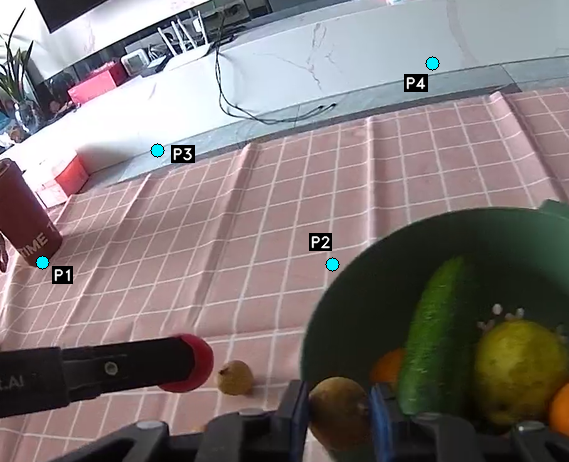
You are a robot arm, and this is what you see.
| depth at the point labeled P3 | 1981 millimeters |
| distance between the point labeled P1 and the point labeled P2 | 468 millimeters |
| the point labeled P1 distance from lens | 641 millimeters |
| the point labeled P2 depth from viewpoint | 410 millimeters |
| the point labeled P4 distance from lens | 1613 millimeters |
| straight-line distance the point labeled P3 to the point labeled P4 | 1181 millimeters |
